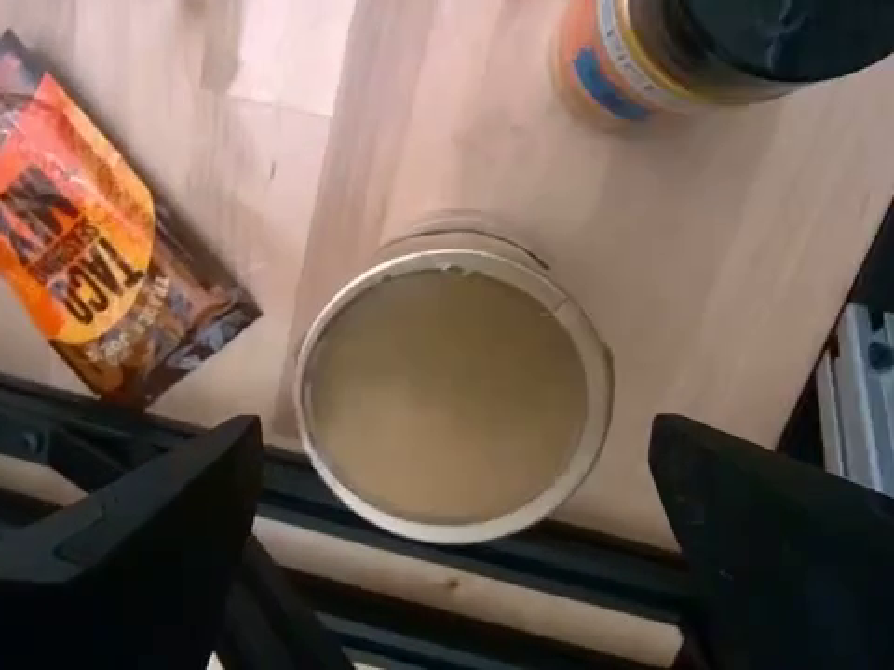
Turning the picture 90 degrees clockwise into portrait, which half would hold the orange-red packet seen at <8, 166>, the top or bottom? top
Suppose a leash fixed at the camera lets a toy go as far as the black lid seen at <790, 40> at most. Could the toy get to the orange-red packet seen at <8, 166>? no
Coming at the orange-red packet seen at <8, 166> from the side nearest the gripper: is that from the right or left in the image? right
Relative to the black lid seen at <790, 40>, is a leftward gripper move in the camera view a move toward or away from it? away from
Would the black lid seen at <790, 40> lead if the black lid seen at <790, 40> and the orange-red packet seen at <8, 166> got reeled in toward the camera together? yes
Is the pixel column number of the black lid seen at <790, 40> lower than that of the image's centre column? no
